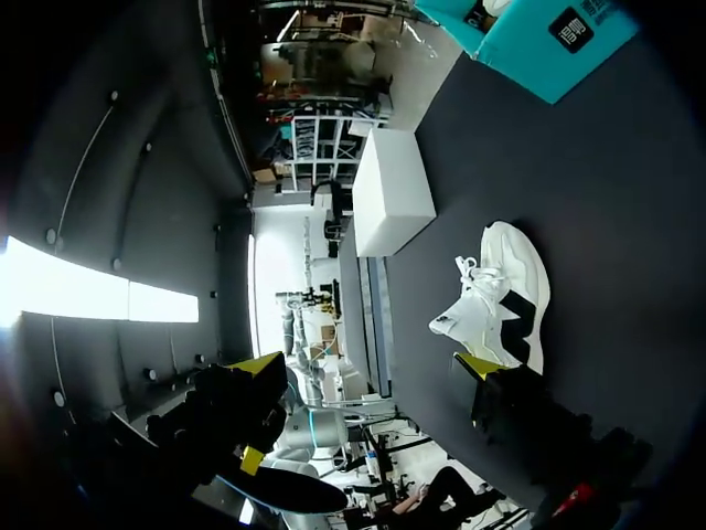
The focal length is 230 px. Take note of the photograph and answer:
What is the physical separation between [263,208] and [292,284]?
1.911 metres

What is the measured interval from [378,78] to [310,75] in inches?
44.78

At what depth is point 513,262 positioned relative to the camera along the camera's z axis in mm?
279

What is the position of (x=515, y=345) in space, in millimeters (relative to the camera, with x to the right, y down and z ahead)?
(197, 99, 257)

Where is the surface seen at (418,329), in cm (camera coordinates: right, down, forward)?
(16.0, 18.8, 72.6)

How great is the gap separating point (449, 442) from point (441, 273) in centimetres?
49.1

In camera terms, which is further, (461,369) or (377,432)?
(377,432)

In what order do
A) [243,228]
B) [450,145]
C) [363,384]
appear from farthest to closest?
[243,228]
[363,384]
[450,145]

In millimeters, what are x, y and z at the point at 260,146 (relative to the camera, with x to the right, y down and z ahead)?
(-1674, -1937, 2922)

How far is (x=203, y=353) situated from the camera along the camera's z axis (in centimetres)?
329.2

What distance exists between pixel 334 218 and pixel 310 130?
1.503 metres

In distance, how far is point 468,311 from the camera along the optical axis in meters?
0.282

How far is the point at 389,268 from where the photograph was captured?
97.8 centimetres

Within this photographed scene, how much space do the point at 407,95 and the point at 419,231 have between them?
2.609 meters

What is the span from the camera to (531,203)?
0.928ft

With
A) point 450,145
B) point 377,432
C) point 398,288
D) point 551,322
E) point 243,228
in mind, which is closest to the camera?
point 551,322

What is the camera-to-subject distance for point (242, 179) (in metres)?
4.131

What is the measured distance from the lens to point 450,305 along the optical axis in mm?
538

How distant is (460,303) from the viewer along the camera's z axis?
0.982ft

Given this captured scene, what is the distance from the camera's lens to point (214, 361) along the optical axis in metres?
3.630

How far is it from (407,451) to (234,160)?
5.978 m

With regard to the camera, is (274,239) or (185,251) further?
(274,239)

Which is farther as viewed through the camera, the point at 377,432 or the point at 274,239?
the point at 274,239
